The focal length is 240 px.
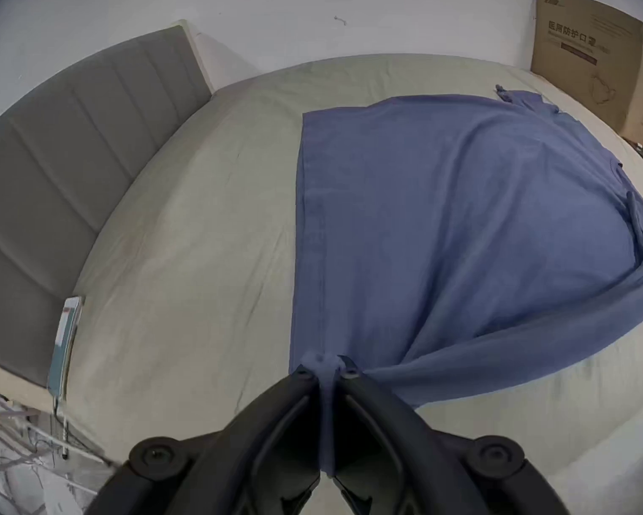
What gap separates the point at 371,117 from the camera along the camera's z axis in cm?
33.6

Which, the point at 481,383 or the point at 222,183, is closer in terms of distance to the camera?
the point at 481,383

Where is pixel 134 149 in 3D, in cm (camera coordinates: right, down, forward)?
(-46.1, -26.8, 43.8)

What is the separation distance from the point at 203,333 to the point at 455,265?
0.711 ft

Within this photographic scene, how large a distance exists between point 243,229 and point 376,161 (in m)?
0.17

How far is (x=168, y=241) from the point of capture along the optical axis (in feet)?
0.87

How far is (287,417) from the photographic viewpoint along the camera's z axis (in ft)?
0.22

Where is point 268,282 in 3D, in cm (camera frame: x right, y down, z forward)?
(-4.6, 2.1, 20.3)

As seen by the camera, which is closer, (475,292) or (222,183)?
(475,292)

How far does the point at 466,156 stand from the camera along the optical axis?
9.54 inches

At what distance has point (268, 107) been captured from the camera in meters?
0.47

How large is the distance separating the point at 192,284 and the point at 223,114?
517 mm

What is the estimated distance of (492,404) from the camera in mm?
115

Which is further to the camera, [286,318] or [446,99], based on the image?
[446,99]

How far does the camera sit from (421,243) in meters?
0.19

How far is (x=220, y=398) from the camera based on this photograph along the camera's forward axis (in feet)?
0.50

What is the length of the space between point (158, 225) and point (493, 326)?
15.84 inches

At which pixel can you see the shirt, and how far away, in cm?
(469,233), 18.3 cm
